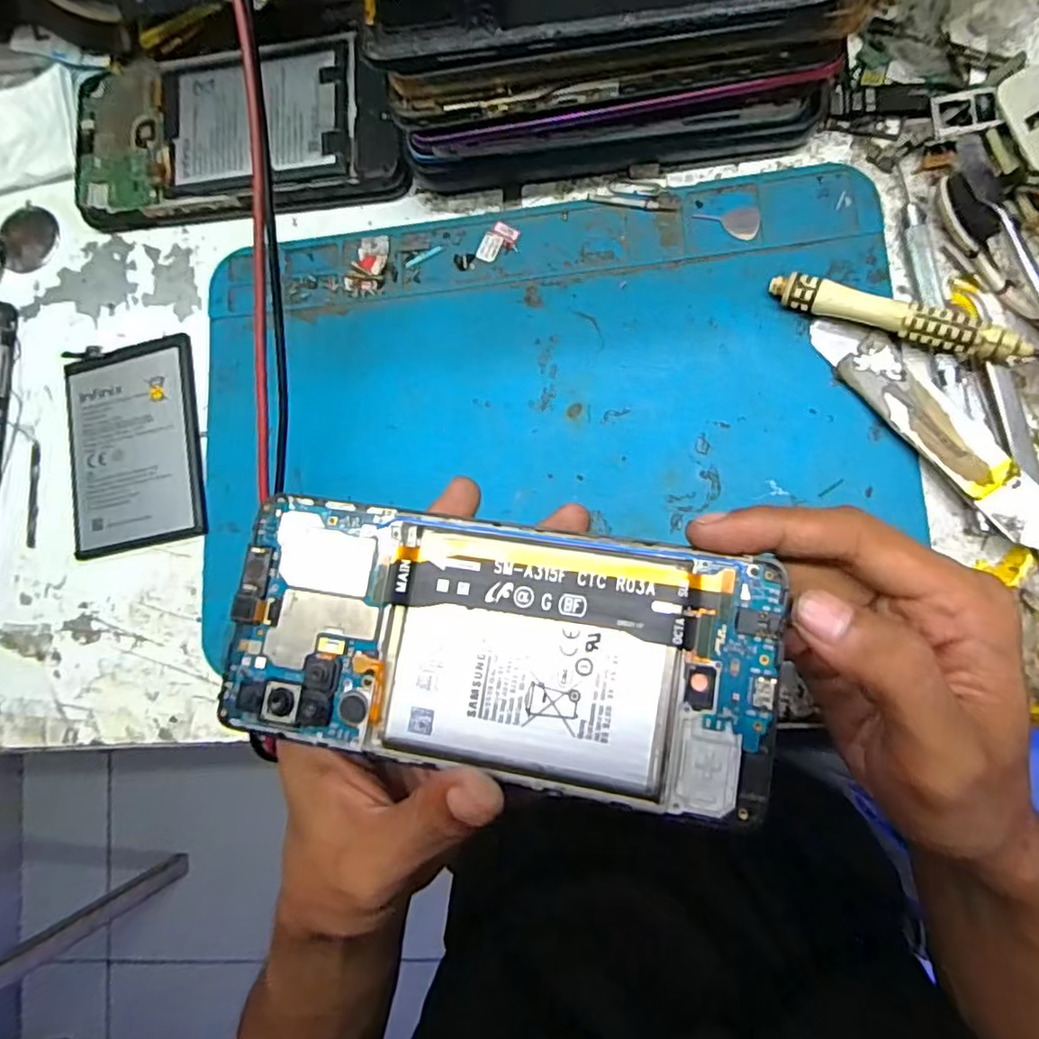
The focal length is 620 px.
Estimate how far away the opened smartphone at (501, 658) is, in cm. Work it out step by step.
Edge pixels: (232, 618), (778, 695)
Actual size across the line of sight ≈ 15.1 cm
Size in the image = √((778 − 232)² + (695 − 618)²) = 551 px
Depth = focal length × actual size ÷ size in the image = 620 × 15.1 ÷ 551 = 17.0 cm
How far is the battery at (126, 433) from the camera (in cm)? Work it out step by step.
Edge pixels: (127, 346), (141, 547)
Actual size across the line of sight ≈ 9.3 cm
Size in the image = √((141 − 127)² + (547 − 346)²) = 201 px
Depth = focal length × actual size ÷ size in the image = 620 × 9.3 ÷ 201 = 28.7 cm
